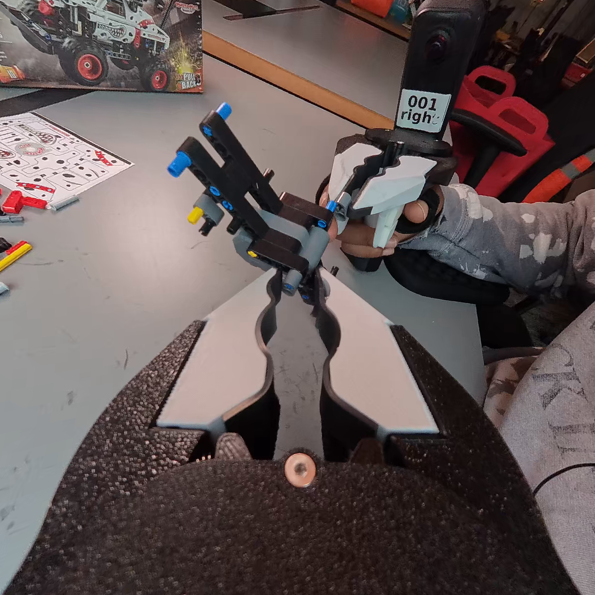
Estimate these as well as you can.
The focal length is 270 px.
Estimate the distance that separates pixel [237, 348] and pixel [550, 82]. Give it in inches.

185.1

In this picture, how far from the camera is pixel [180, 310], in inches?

8.8

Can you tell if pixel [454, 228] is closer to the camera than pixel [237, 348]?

no

